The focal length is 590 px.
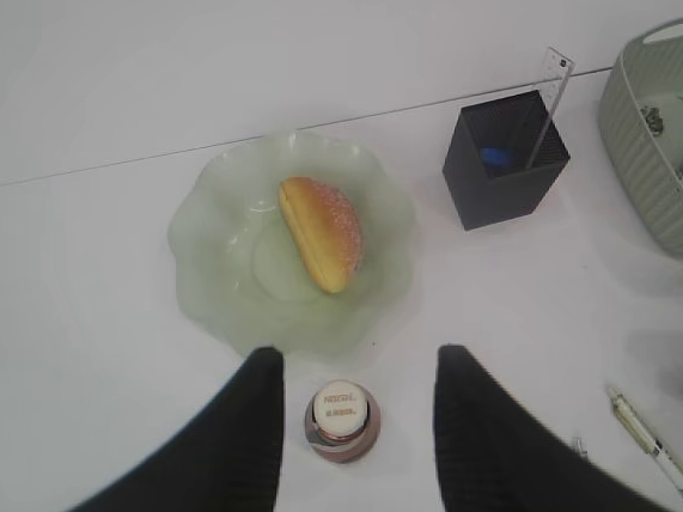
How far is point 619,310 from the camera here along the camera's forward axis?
0.538 meters

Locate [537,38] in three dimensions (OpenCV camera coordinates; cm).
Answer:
(21.9, -24.3, 65.1)

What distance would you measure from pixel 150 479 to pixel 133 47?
26.52 inches

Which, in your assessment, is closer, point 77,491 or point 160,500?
point 160,500

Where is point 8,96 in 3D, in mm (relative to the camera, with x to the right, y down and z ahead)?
(-359, -173, 640)

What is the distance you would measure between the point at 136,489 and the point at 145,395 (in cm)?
48.2

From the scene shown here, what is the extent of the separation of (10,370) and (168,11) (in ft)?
1.375

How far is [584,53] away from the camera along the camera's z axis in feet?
2.107

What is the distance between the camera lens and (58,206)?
591 mm

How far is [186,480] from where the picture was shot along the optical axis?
0.075m

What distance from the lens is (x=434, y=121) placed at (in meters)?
0.616

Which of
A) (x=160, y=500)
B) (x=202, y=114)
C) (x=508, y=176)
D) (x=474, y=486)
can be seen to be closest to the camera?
(x=160, y=500)

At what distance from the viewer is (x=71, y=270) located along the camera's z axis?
1.857 ft

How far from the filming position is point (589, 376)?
51.8 cm

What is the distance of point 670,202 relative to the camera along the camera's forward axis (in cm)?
50.1

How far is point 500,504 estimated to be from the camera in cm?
7.6

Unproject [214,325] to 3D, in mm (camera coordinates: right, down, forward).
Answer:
(-105, 58, 492)

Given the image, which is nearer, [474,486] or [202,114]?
[474,486]

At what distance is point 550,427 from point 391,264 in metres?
0.191

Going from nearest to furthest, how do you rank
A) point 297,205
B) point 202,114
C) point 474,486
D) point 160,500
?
1. point 160,500
2. point 474,486
3. point 297,205
4. point 202,114

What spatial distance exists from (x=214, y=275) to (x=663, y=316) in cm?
40.6

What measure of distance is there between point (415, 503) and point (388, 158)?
321 mm

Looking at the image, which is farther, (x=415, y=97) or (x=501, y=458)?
(x=415, y=97)
